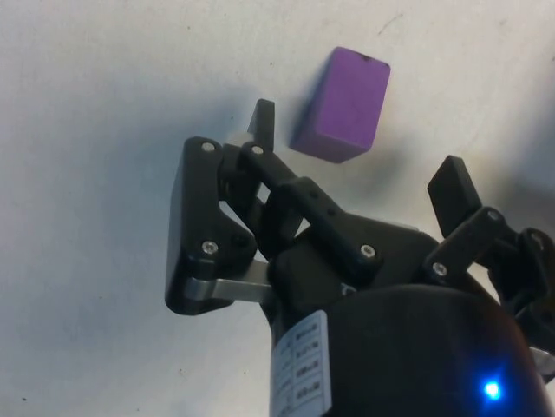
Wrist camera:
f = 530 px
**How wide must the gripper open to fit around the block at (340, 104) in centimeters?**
~3.4 cm

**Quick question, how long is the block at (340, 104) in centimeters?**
~5.6 cm

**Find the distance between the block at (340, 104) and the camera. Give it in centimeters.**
~24.0 cm

